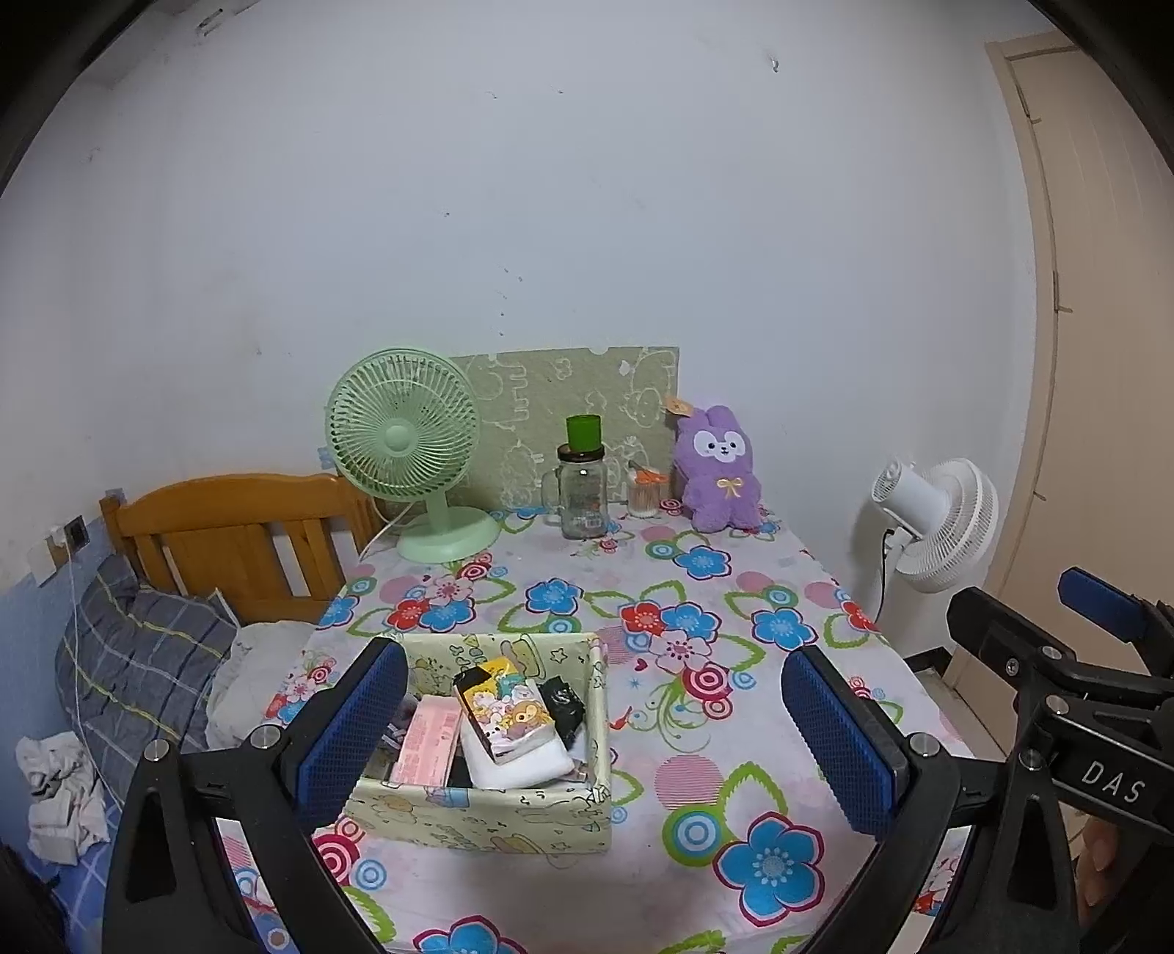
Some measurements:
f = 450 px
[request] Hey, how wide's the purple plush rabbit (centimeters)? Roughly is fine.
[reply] 14 centimetres
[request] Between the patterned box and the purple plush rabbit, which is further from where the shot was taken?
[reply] The purple plush rabbit
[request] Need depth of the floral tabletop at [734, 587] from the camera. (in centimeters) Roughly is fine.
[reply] 57 centimetres
